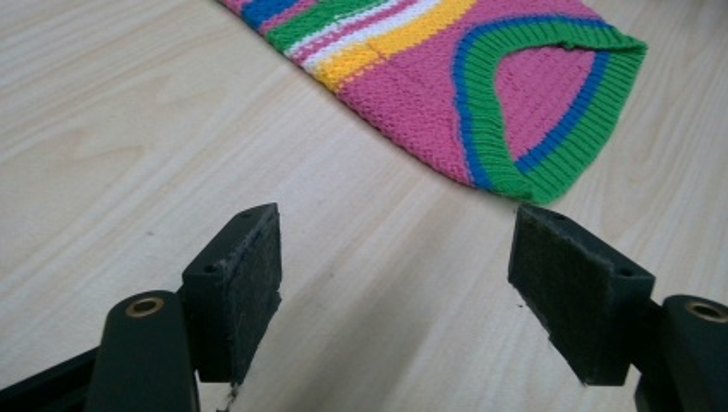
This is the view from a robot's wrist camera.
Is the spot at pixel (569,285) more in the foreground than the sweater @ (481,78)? yep
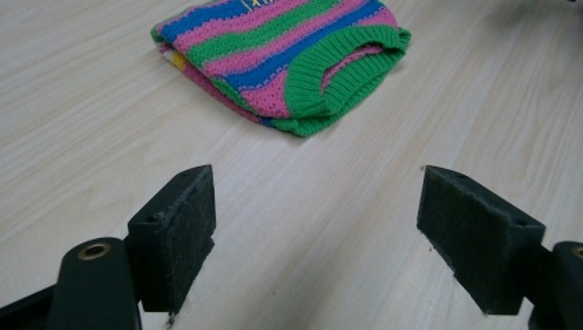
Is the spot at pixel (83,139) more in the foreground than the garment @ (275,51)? yep
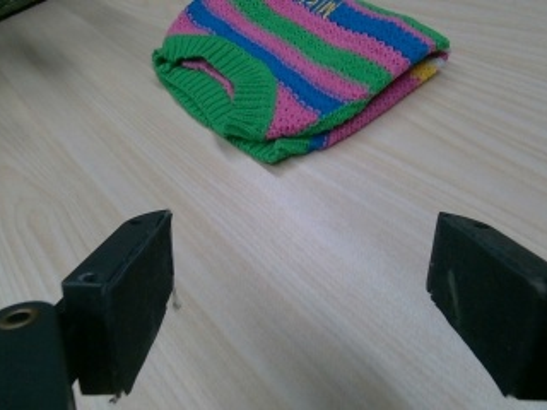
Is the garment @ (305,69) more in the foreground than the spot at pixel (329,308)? nope
